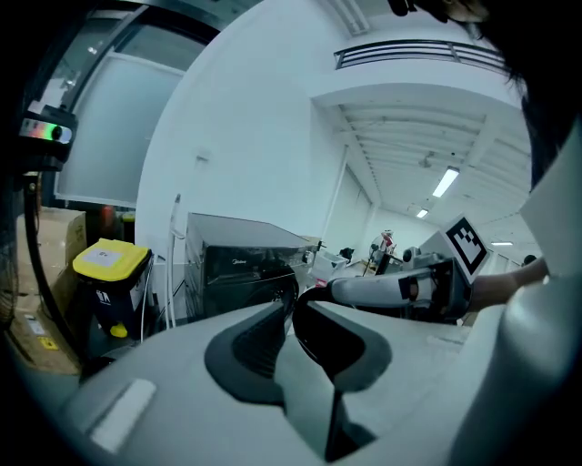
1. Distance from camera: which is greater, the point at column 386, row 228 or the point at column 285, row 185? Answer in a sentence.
Of the point at column 386, row 228 and the point at column 285, row 185, the one farther from the camera is the point at column 386, row 228.
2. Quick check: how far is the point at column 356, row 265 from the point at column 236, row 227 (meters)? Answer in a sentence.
Measured in 3D, the distance from the point at column 356, row 265 to the point at column 236, row 227 is 4.91 meters.
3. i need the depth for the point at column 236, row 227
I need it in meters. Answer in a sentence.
Relative to the camera, the point at column 236, row 227 sits at a depth of 0.65 meters.
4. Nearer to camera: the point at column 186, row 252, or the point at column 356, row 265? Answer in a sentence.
The nearer to the camera, of the point at column 186, row 252 and the point at column 356, row 265, is the point at column 186, row 252.
